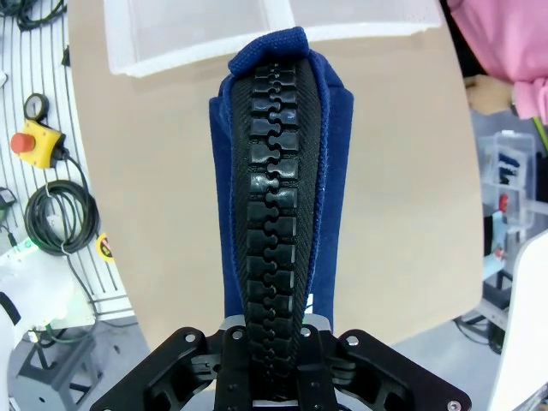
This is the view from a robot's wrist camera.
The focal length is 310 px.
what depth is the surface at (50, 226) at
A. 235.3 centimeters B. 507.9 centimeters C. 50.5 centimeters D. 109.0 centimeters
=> C
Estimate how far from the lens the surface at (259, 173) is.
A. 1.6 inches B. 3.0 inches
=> B
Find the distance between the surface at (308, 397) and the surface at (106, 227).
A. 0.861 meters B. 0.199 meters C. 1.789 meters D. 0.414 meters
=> D
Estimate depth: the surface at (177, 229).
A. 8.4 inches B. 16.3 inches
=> B
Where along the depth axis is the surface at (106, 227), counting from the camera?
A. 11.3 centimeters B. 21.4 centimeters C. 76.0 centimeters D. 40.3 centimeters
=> D
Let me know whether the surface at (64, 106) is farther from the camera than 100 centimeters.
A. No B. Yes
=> A
